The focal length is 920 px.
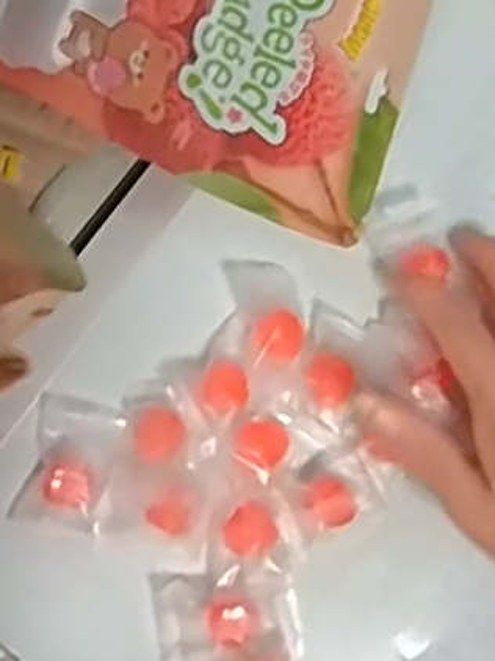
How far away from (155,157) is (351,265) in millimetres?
98

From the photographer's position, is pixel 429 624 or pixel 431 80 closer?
pixel 429 624

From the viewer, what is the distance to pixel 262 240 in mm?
406

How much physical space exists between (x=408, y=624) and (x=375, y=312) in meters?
0.128

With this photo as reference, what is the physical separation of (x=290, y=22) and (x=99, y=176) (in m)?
0.113

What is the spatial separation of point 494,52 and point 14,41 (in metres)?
0.221

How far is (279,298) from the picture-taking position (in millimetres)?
404

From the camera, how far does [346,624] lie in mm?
395

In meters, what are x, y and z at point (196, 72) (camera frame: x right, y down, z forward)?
(-0.022, -0.113, 0.396)

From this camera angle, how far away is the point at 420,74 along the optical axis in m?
0.425

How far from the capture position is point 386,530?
0.400 meters

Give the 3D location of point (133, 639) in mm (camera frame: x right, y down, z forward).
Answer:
(-46, 124, 385)

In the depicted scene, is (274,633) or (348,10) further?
(348,10)

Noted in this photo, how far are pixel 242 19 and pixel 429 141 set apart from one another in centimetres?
10.2

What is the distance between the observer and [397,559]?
396 mm

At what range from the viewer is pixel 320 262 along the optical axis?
405mm

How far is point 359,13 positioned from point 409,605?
0.864 ft

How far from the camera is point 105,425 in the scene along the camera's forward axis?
390mm

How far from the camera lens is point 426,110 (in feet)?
1.382

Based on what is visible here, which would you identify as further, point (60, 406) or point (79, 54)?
point (60, 406)

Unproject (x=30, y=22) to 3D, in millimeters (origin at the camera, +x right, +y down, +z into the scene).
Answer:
(-85, -121, 352)
